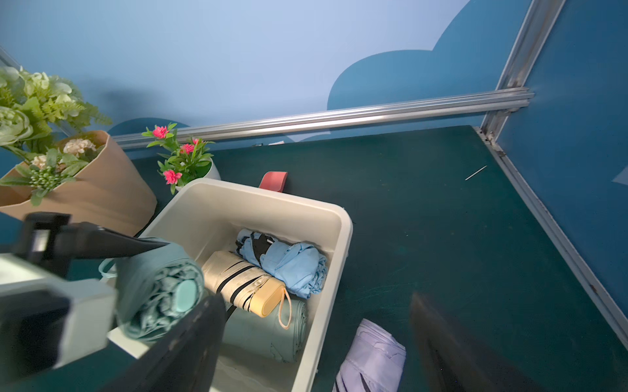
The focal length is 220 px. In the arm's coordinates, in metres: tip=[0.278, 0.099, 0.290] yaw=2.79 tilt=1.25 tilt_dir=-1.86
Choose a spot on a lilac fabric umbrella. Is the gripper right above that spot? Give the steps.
Lilac fabric umbrella: pixel (371, 368)
Going straight down, the gripper lands at: (352, 383)
Gap right in the image ~ 0.025 m
Gap up in the image ~ 0.013 m
Image right, in the arm's axes = (cos(yaw), sin(yaw)) = (cos(2.79), sin(2.79)) = (-0.939, 0.344)
Image up, in the arm's axes = (-sin(yaw), cos(yaw)) = (-0.344, -0.939)
Move = gap right * image right + gap up * image up = 0.025 * (-0.939, 0.344) + 0.013 * (-0.344, -0.939) = (-0.028, -0.004) m
Target = tip + move = (0.278, 0.099) + (-0.028, -0.004) = (0.250, 0.095) m
Length of the move = sqrt((-0.028)**2 + (-0.004)**2) = 0.028 m
Lined up (within 0.02 m)? 0.028 >= 0.02, so no
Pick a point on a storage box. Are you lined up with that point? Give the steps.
Storage box: pixel (214, 207)
Going straight down, the gripper lands at: (352, 383)
Gap right in the image ~ -0.223 m
Gap up in the image ~ 0.228 m
Image right, in the arm's axes = (cos(yaw), sin(yaw)) = (cos(2.79), sin(2.79)) = (-0.939, 0.344)
Image up, in the arm's axes = (-sin(yaw), cos(yaw)) = (-0.344, -0.939)
Move = gap right * image right + gap up * image up = -0.223 * (-0.939, 0.344) + 0.228 * (-0.344, -0.939) = (0.131, -0.291) m
Target = tip + move = (0.278, 0.099) + (0.131, -0.291) = (0.409, -0.192) m
Length of the move = sqrt(0.131**2 + (-0.291)**2) = 0.319 m
Lined up (within 0.02 m)? 0.319 >= 0.02, so no
